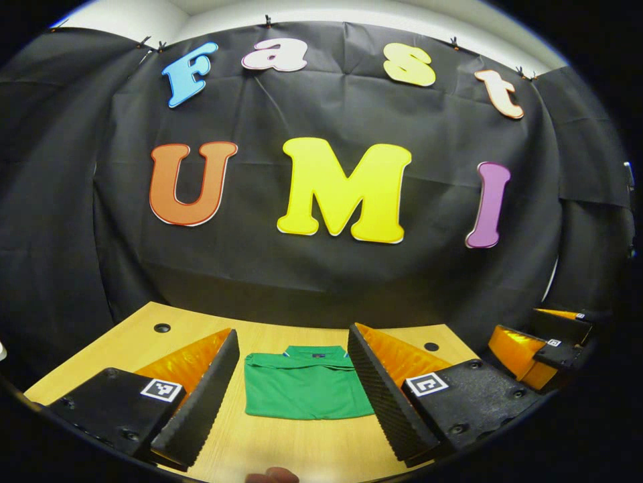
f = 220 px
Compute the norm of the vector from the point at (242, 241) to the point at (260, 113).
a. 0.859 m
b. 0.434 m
b.
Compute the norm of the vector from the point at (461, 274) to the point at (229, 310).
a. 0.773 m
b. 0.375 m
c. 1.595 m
a.
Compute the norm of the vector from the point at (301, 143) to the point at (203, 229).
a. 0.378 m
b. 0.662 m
a.
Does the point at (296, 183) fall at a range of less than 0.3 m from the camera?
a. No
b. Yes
a.
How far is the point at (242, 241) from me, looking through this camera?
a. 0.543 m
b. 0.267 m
a.
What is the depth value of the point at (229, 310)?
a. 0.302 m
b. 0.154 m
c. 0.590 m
c.
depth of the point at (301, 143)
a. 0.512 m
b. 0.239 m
a.
